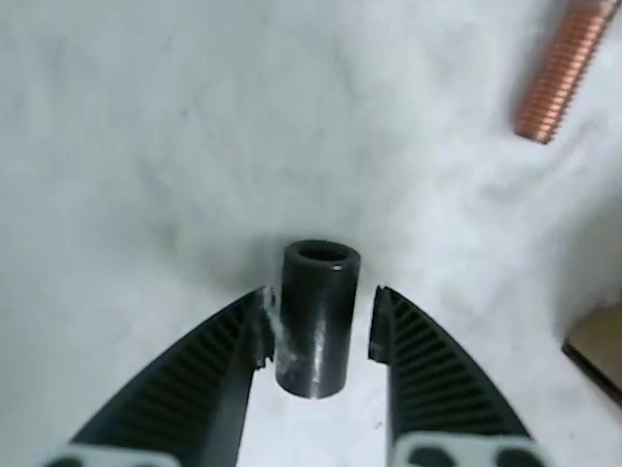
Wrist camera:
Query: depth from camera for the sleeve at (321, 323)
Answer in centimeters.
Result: ~12.0 centimeters
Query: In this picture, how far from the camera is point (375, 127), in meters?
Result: ~0.119 meters
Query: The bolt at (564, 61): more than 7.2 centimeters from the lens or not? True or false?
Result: True
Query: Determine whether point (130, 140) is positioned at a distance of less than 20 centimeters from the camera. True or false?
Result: True
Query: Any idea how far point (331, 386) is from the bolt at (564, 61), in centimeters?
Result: ~9.1 centimeters
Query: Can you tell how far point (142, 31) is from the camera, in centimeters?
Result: ~11.2 centimeters
